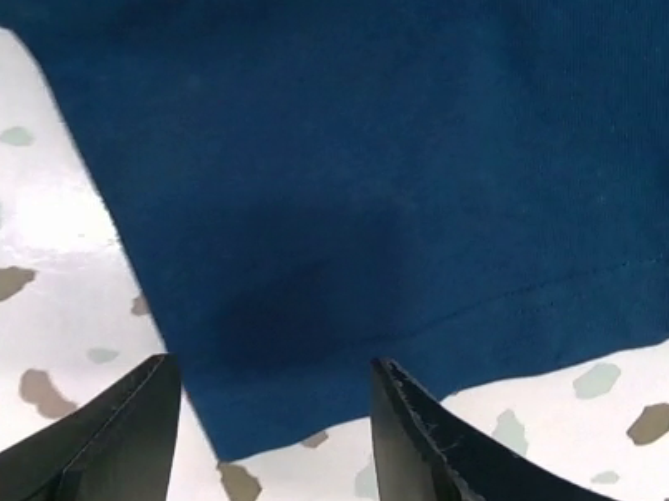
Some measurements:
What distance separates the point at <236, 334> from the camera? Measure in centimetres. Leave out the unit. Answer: 18
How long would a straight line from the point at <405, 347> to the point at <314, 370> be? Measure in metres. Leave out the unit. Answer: 0.03
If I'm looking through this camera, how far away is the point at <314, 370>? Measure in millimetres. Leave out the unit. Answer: 181
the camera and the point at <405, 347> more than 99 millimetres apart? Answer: yes
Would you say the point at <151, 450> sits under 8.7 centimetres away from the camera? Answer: no
